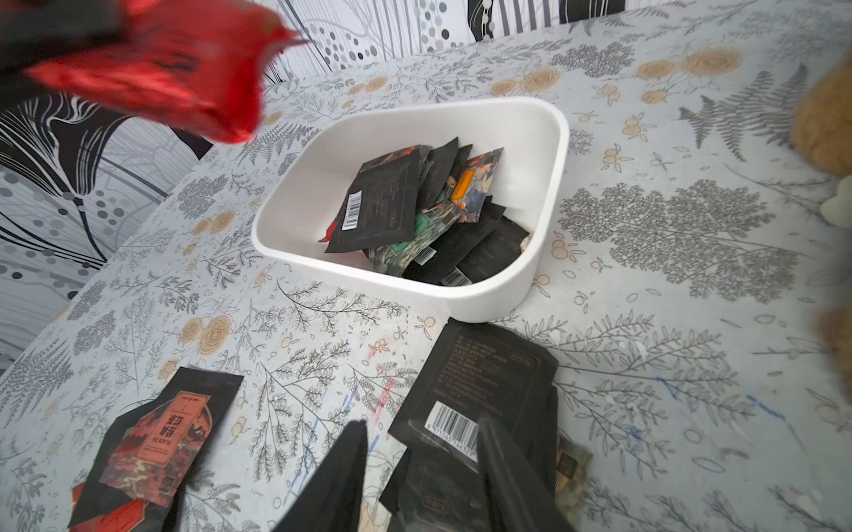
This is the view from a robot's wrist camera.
The black barcode packet near 374,218: still ahead of the fingertips after they advance 30 centimetres in the direction they face?
No
Where do I need to move, side to side and up and down, to be pointing at the red-labelled bag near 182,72 (cm)?
8.4 centimetres to the left and 9.8 centimetres up
For a straight-on approach to the black barcode packet near 374,218, what lateral and vertical repositioning does the gripper need first (cm)?
4.1 centimetres to the left and 1.0 centimetres up
Along the direction of approach, how far does the red-labelled bag lie ahead of the tips (cm)?
5.7 centimetres
